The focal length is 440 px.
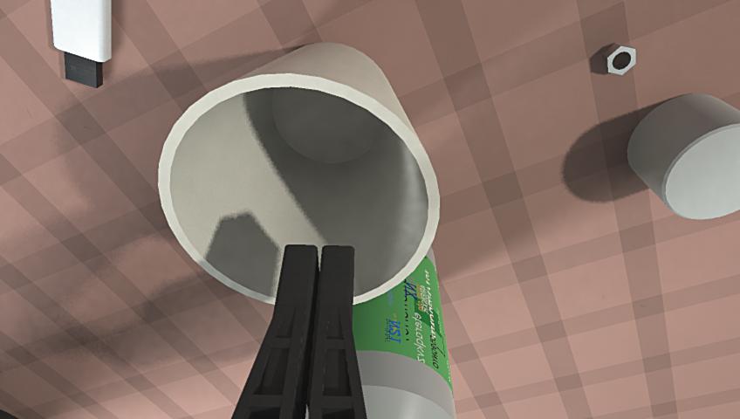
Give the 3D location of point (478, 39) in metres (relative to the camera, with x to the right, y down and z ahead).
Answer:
(0.041, -0.064, 0.164)

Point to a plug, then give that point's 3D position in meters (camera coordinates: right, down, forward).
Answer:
[83, 37], at (-0.106, -0.063, 0.162)

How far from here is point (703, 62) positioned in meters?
0.166

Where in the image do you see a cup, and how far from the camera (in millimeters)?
(300, 174), 181 millimeters

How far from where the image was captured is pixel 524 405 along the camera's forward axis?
29.4cm

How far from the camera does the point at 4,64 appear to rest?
0.176 m

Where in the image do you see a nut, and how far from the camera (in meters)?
(625, 63), 0.165 meters

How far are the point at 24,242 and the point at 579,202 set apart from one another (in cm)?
27.8

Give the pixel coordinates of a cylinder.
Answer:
(690, 155)

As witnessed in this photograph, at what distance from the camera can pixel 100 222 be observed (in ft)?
0.719

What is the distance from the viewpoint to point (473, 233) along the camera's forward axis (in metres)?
0.215

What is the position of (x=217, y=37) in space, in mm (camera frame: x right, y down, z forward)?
(-58, -65, 167)

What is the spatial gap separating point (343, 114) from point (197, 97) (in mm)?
61

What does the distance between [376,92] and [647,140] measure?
12.4 cm

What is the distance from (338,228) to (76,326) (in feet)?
0.670

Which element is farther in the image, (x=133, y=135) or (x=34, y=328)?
(x=34, y=328)

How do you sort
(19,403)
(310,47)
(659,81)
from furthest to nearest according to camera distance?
(19,403)
(659,81)
(310,47)

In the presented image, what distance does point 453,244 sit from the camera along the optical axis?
0.220 metres

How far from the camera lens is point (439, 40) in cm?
16.5

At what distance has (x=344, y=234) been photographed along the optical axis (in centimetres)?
15.8

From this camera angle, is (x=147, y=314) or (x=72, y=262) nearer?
(x=72, y=262)
